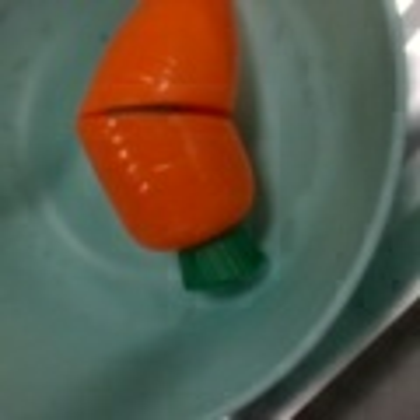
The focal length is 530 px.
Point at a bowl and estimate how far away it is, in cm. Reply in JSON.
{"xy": [71, 334], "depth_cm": 13.8}
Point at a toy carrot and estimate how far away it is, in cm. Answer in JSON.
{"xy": [166, 141], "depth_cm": 11.2}
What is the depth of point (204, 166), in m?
0.114
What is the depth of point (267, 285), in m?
0.131
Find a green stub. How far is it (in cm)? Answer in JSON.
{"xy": [222, 264], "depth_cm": 12.2}
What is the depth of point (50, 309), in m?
0.143
